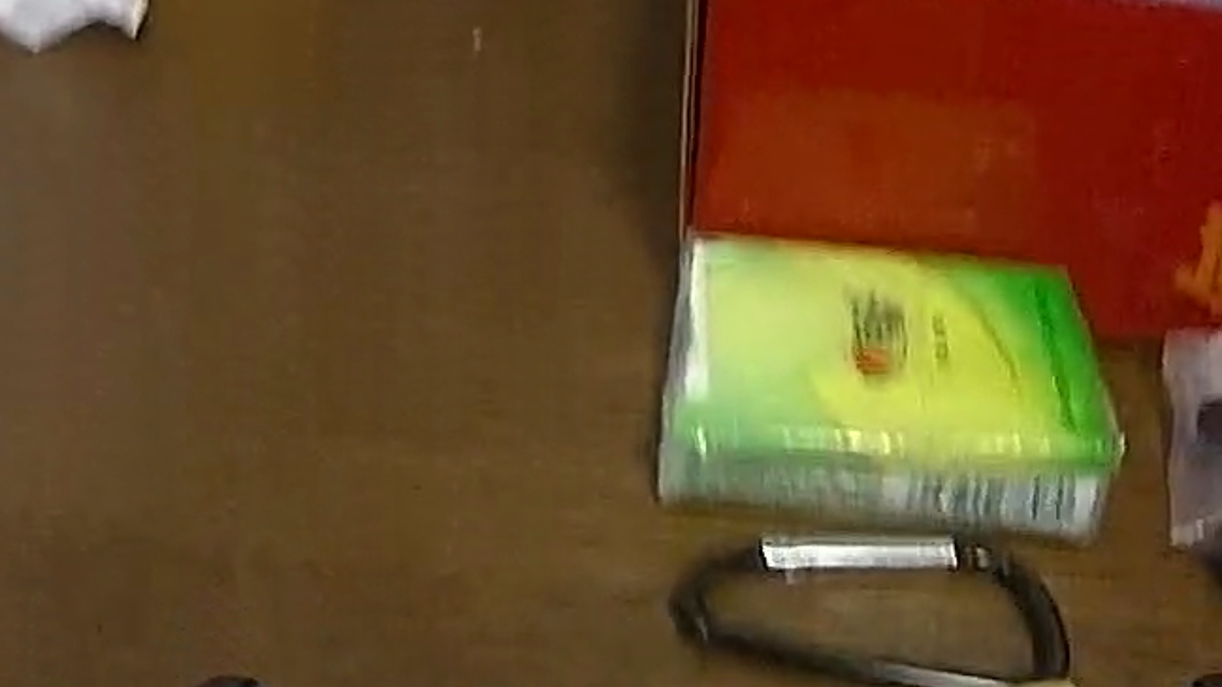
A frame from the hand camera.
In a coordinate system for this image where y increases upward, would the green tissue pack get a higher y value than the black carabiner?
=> yes
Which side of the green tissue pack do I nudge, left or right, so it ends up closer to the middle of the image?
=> right
